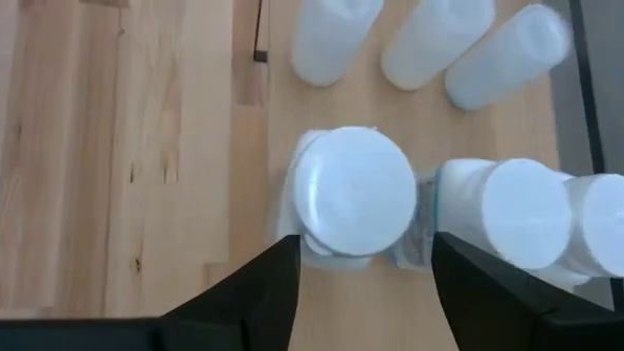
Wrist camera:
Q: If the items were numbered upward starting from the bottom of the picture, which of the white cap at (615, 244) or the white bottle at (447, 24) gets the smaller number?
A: the white cap
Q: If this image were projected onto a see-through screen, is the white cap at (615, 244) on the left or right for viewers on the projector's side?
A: right
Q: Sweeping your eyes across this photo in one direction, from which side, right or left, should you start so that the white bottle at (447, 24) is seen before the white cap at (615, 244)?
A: left
